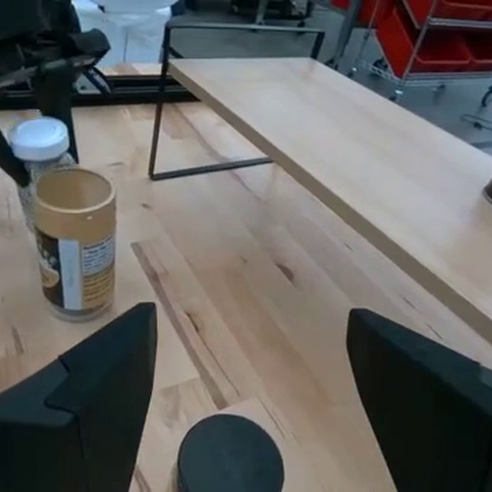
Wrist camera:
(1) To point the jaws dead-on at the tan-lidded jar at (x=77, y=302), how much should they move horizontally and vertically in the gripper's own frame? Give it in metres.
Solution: 0.118 m to the left and 0.103 m down.
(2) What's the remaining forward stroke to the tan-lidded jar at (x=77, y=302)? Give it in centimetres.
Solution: 21.3 cm.
